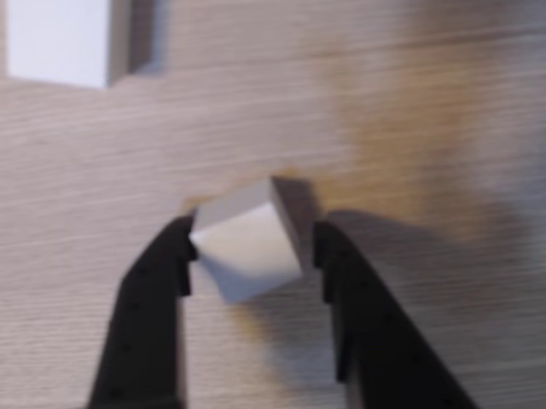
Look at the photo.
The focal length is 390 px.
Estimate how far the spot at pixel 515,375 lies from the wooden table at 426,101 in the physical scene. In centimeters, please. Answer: My estimate is 14.6 cm.
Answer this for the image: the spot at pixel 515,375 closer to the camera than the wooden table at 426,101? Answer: No
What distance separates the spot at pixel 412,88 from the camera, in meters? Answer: The depth is 0.101 m.
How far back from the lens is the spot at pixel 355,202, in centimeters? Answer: I'd estimate 11.4 cm.
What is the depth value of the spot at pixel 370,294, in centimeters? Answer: 8.5 cm, roughly.
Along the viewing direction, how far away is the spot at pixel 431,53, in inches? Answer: Roughly 3.8 in.
